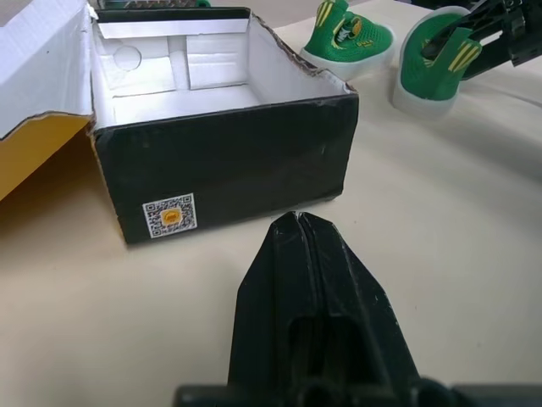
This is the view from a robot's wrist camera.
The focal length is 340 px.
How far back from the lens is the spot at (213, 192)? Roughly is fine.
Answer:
roughly 7 inches
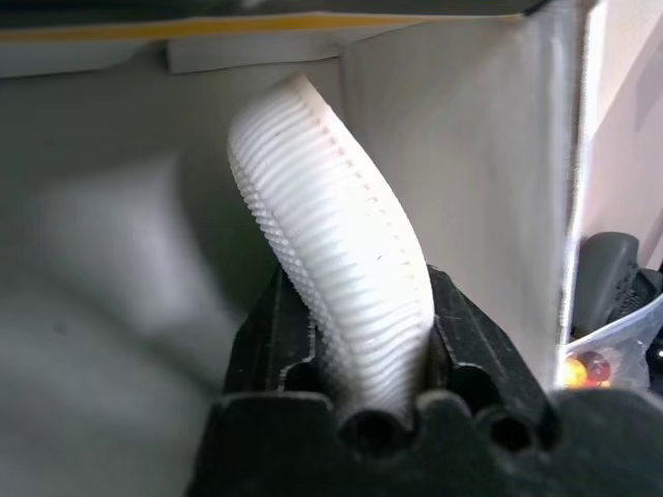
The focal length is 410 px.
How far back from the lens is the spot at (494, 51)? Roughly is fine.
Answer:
roughly 3 inches
